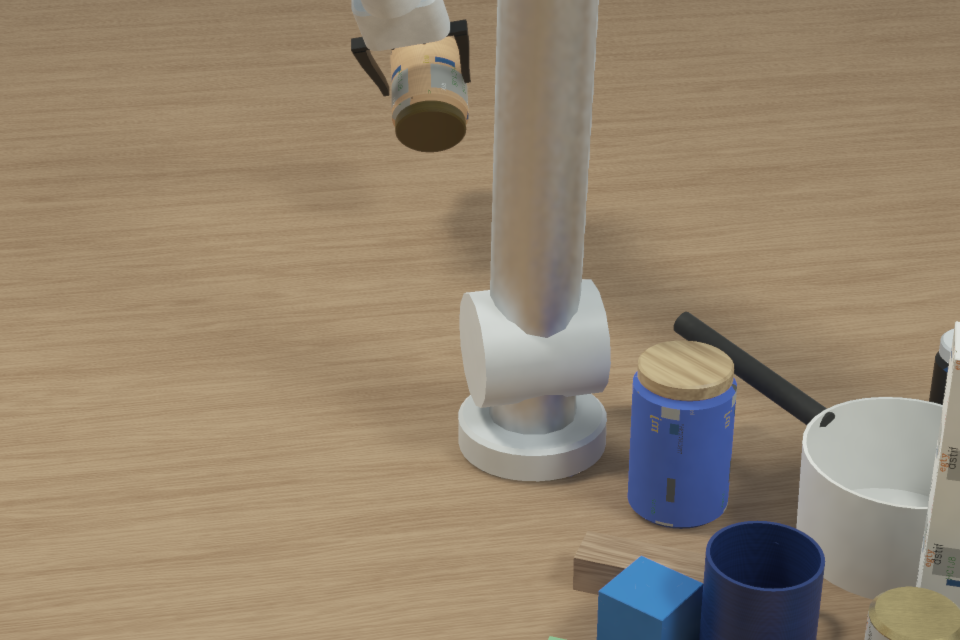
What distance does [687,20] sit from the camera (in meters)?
2.66

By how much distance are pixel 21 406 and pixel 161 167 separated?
0.59 meters

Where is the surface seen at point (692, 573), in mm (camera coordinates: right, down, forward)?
(169, 202, 1338)

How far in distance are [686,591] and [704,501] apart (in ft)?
0.55

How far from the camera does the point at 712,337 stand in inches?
59.20

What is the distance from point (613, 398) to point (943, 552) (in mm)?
483

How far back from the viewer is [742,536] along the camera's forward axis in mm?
1280

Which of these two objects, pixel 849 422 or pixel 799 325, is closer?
pixel 849 422

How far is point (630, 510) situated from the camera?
1.47 metres

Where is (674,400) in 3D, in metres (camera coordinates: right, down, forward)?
(0.161, 0.066, 1.386)

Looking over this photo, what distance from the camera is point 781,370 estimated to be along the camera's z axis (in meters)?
1.69

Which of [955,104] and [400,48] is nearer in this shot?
[400,48]

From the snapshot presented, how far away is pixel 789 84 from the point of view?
7.888 feet

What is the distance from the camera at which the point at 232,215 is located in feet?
6.62

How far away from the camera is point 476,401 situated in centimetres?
151.2

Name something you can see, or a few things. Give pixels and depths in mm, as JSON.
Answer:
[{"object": "pot", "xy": [860, 461], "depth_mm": 1478}, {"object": "mug", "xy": [761, 567], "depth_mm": 1295}]

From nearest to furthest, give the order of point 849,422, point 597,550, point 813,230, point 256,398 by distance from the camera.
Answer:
point 597,550
point 849,422
point 256,398
point 813,230

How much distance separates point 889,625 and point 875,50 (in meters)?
1.56
